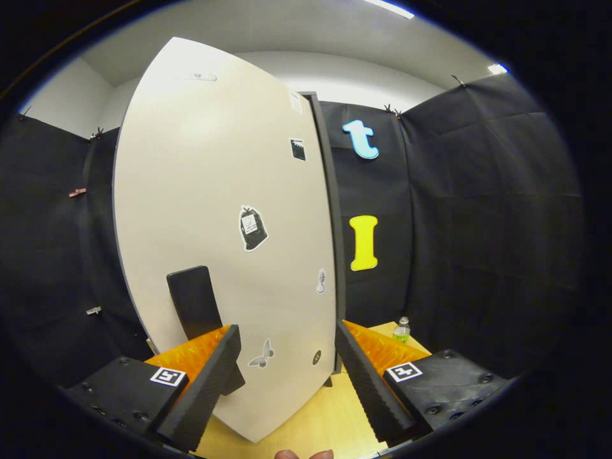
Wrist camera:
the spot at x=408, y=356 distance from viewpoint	8.3 cm.
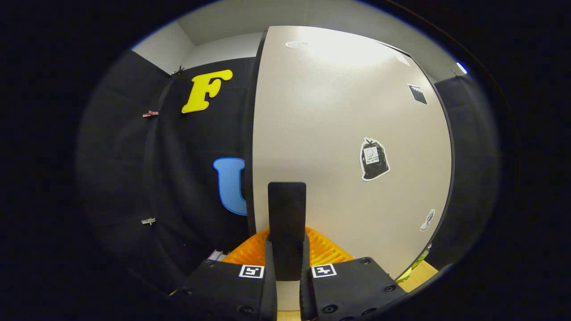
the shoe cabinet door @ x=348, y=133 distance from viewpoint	16.2 cm.
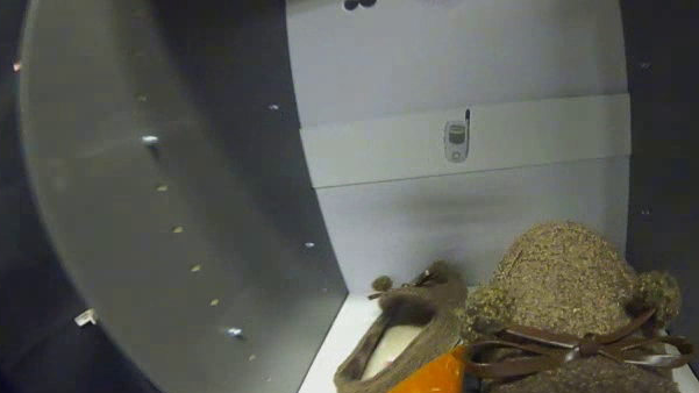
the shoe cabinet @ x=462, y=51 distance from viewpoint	31.0 cm.
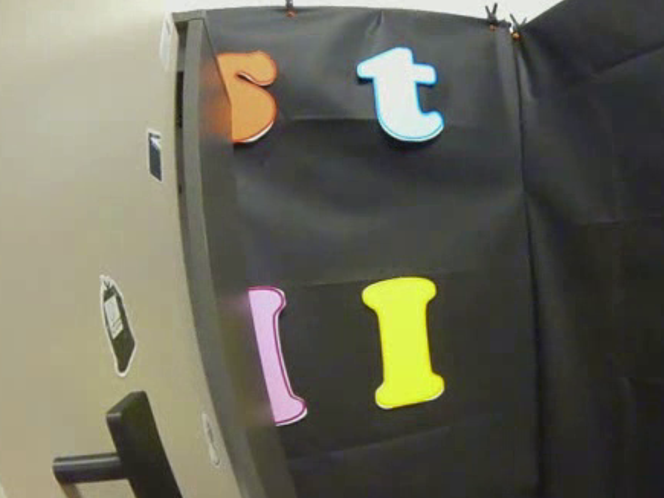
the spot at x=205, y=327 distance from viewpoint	45.7 cm.
